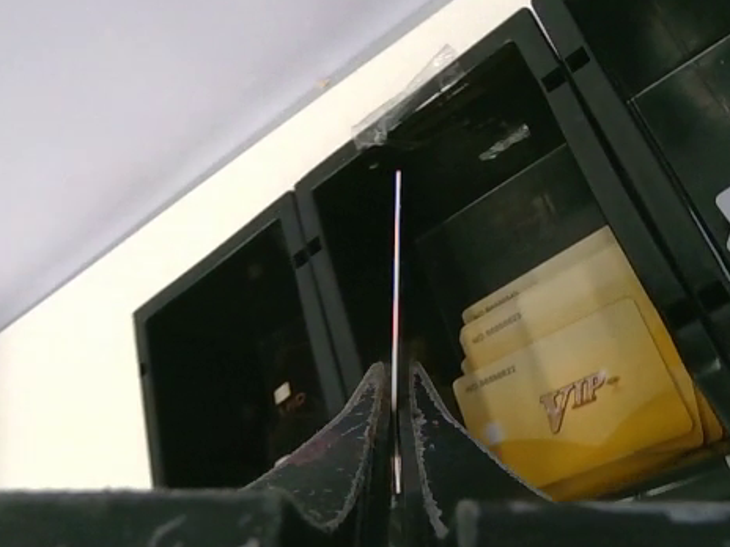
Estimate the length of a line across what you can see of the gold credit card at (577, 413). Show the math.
Real size ≈ 5.4 cm
Opposite edges: (541, 340), (602, 464)
Size in pixels = √((602 - 541)² + (464 - 340)²) = 138 px
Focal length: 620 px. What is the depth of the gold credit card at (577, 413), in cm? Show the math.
Distance from the camera = focal length · real size / size in pixels = 620 · 5.4 / 138 = 24.3 cm
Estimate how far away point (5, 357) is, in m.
0.565
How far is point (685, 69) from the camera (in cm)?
25.2
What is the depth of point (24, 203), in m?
0.458
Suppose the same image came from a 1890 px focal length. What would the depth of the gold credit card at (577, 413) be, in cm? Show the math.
Distance from the camera = focal length · real size / size in pixels = 1890 · 5.4 / 138 = 74.0 cm
